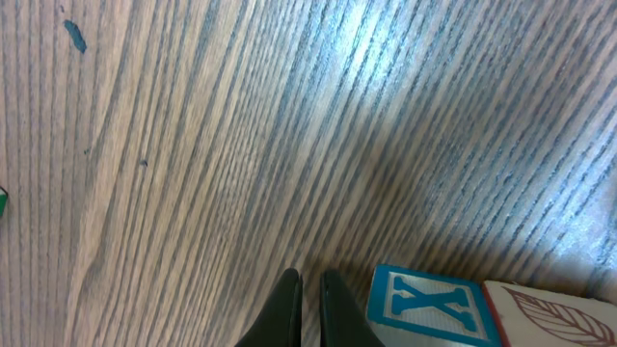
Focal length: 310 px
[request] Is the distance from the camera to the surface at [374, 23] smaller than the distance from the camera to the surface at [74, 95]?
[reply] yep
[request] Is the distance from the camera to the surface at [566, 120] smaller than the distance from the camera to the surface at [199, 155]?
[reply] yep
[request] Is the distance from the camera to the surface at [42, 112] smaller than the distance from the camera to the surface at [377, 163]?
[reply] nope
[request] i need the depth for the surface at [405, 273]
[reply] Maybe 94 millimetres.
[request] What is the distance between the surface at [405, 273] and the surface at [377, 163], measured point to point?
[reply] Around 34 millimetres, point to point.
